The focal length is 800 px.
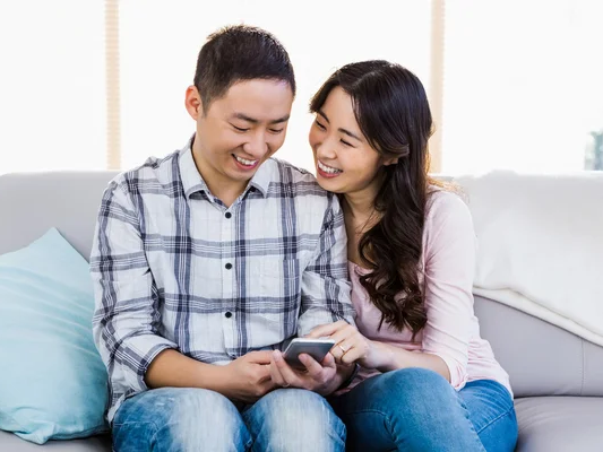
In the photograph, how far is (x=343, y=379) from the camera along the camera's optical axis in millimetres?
1559

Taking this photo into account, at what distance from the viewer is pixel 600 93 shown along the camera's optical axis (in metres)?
3.44

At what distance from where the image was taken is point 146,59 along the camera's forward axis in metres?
3.51

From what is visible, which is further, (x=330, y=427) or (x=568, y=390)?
(x=568, y=390)

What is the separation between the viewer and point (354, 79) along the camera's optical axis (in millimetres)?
1600

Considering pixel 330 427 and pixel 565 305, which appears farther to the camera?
pixel 565 305

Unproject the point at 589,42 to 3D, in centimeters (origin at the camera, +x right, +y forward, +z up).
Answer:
(123, 342, 78)

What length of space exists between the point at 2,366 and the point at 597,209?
1.36 meters

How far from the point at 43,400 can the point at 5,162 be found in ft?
7.94

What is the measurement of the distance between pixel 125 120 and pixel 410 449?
2.55 metres

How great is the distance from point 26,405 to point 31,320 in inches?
8.7

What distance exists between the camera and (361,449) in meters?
1.45

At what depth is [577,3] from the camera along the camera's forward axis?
11.2 feet

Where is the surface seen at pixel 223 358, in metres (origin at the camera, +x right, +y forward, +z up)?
(-0.15, 1.54, -0.26)

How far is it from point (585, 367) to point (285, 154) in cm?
186

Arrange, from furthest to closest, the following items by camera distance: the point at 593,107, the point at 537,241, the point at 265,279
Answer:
the point at 593,107, the point at 537,241, the point at 265,279

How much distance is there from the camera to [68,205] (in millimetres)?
1918

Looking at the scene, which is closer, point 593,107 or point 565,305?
point 565,305

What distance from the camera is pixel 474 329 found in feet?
5.75

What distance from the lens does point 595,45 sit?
11.2ft

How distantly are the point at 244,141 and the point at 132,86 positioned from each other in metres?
2.19

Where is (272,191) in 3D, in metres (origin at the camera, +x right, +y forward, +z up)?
(-0.06, 1.64, 0.07)

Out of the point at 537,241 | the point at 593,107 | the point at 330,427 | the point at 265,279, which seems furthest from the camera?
the point at 593,107
